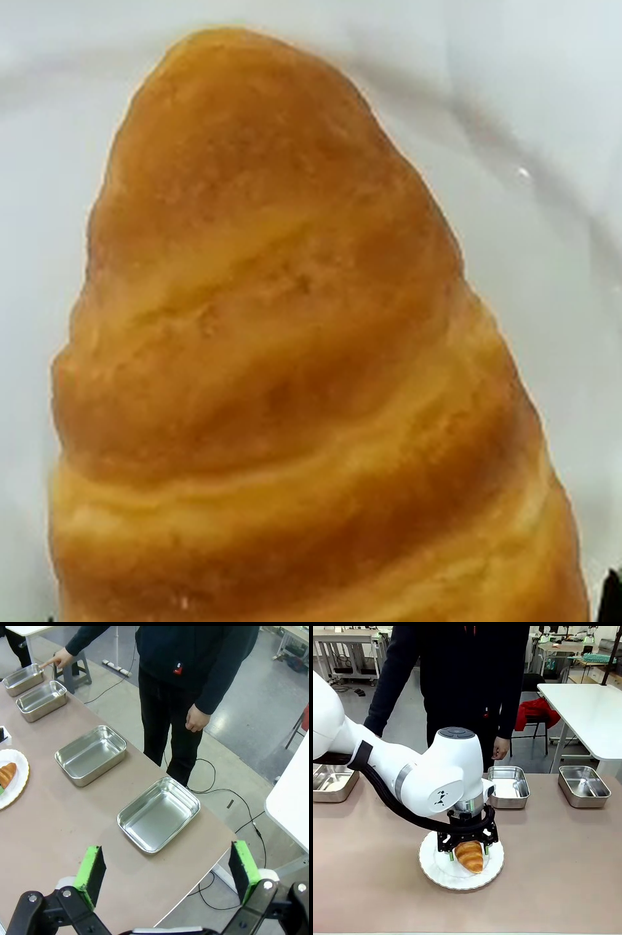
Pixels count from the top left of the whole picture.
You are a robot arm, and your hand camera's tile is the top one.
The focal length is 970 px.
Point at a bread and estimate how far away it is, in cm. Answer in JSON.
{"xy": [305, 476], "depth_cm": 9.9}
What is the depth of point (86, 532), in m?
0.108
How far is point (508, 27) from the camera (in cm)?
10.6
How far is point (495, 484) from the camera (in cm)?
10.5
